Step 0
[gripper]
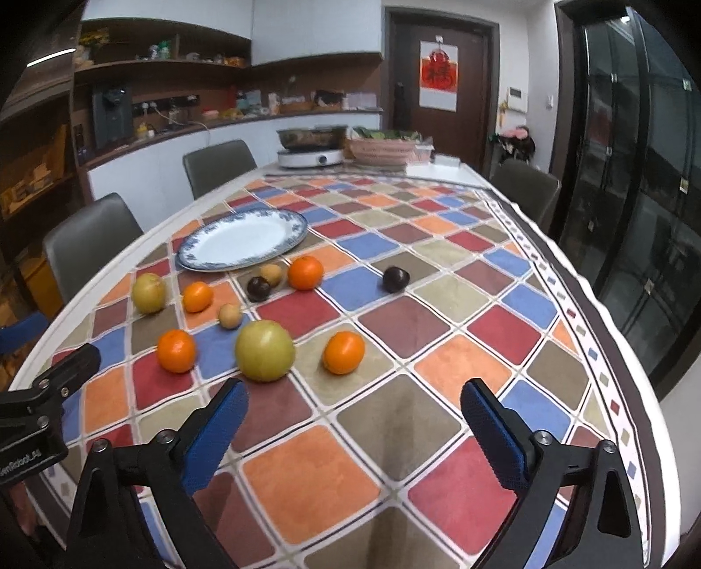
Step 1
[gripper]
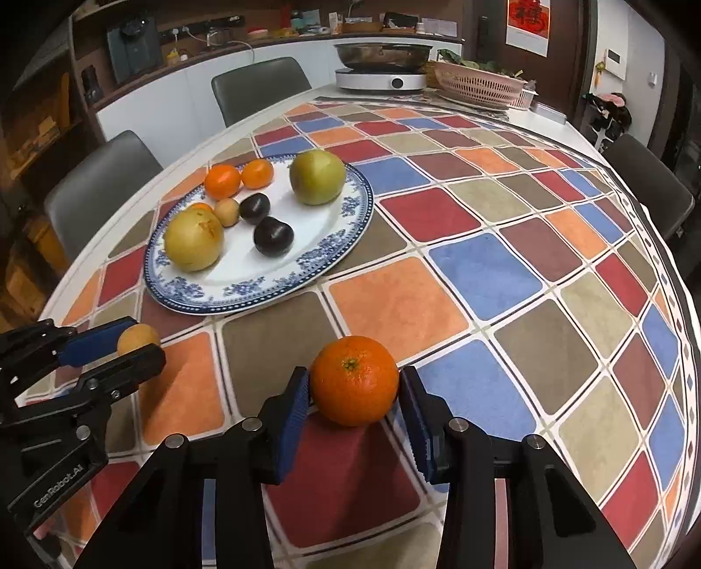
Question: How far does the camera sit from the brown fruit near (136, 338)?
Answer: approx. 4.2in

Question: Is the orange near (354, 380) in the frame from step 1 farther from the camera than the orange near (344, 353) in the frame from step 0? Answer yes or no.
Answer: no

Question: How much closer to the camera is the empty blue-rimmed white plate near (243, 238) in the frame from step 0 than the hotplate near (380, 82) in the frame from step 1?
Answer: 3.0in

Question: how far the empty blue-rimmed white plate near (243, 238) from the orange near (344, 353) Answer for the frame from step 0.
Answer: approx. 11.9in

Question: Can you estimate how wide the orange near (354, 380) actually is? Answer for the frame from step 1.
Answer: approx. 1.5in

